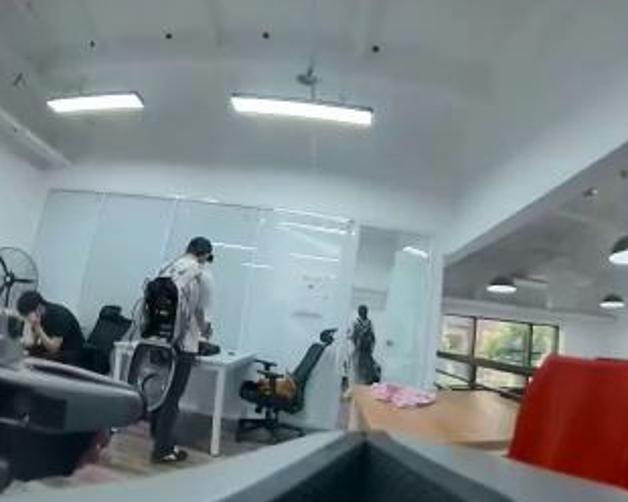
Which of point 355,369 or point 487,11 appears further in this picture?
point 355,369

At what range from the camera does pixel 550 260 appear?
17.059ft

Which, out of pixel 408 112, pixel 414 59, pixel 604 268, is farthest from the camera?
pixel 604 268

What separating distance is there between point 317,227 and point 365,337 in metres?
2.192

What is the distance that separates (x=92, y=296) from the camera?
136.89 inches

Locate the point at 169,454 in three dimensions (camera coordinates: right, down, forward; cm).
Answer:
(-112.1, 146.0, 190.8)

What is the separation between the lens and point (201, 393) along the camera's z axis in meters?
3.139

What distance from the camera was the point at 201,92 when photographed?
3666 mm

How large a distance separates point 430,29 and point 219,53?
220.2cm

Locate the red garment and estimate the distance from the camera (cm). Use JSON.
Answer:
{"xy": [610, 426], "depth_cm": 28.2}

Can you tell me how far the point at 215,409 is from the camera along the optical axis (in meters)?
2.267

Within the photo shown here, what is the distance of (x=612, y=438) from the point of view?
0.878 feet

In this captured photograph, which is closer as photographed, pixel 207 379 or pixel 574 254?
pixel 207 379

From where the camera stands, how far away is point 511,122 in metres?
2.357

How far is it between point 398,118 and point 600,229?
4.456 metres

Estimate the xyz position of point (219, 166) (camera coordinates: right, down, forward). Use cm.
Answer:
(-121.2, -107.5, 386.2)

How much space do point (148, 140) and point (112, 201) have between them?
95.2 cm

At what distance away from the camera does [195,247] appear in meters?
2.416
